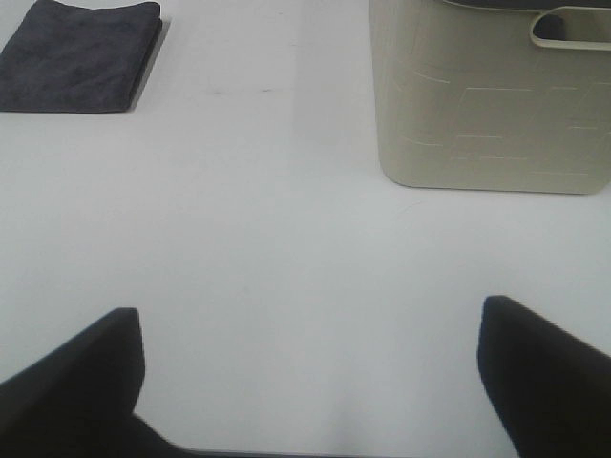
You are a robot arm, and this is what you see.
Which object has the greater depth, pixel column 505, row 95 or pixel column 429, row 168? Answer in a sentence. Pixel column 429, row 168 is further.
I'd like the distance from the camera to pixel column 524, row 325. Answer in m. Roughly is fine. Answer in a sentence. Pixel column 524, row 325 sits about 0.10 m away.
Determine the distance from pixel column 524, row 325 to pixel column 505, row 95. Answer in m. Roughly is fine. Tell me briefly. Close to 0.29 m.
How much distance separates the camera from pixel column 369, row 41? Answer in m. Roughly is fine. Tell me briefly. Roughly 0.58 m.
